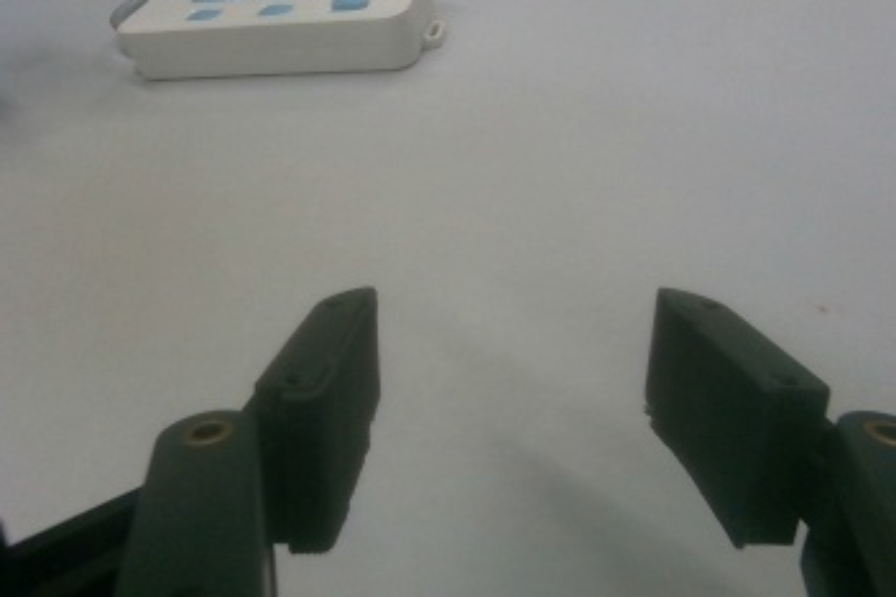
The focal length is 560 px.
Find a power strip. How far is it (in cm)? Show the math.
Position in the image: (282, 29)
Edge pixels: (116, 31), (442, 31)
Apparent span = 442 - 116 = 326 px
Real span ≈ 17.7 cm
Depth = focal length * real span / apparent span = 560 * 17.7 / 326 = 30.4 cm
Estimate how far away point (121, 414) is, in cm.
16.8
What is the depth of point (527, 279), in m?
0.185
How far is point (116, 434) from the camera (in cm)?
16.3
